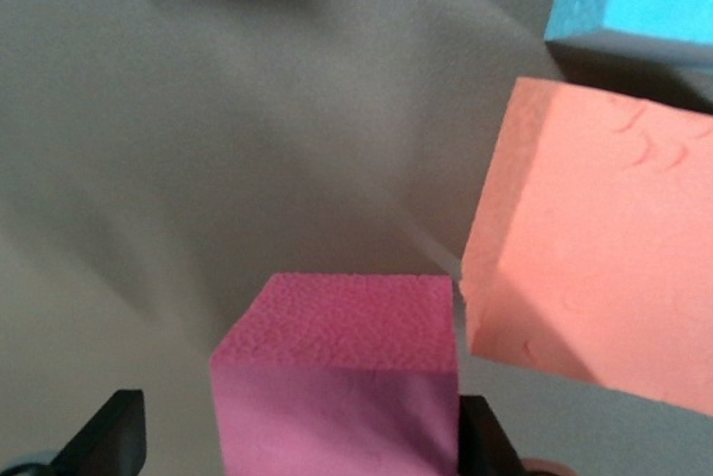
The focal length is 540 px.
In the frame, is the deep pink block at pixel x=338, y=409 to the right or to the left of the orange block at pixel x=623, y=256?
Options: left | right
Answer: left
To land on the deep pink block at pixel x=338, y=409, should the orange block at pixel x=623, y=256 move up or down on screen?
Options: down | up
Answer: down
